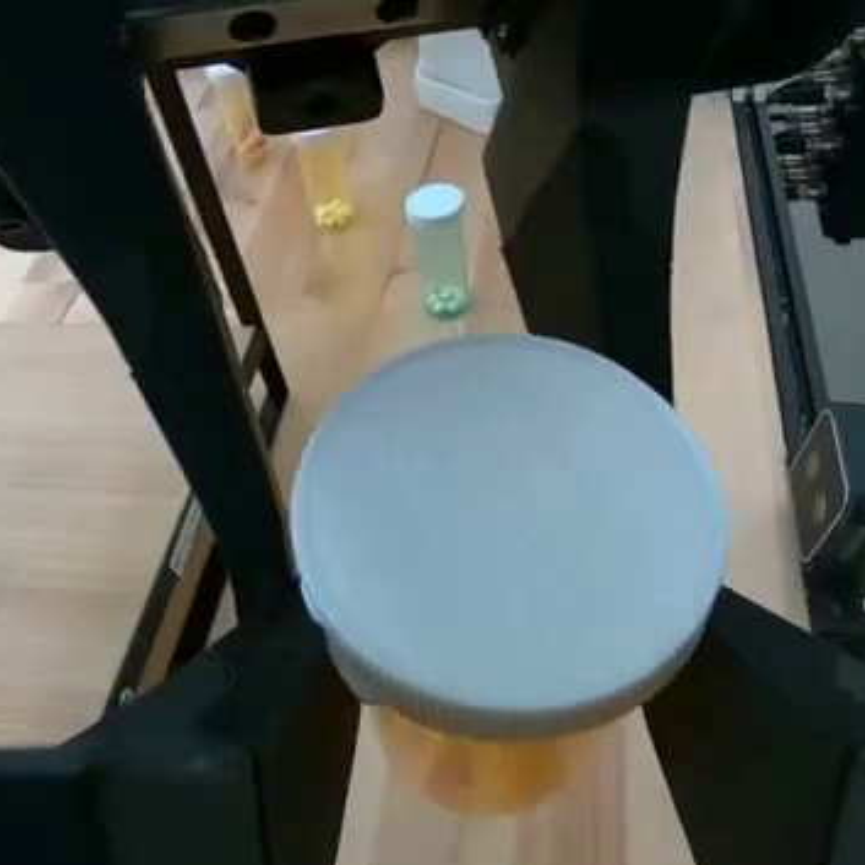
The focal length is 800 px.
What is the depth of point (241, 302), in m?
0.330
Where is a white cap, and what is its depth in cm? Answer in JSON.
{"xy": [508, 493], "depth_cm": 8.4}
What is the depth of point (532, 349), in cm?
9.2
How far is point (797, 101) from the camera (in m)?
0.595
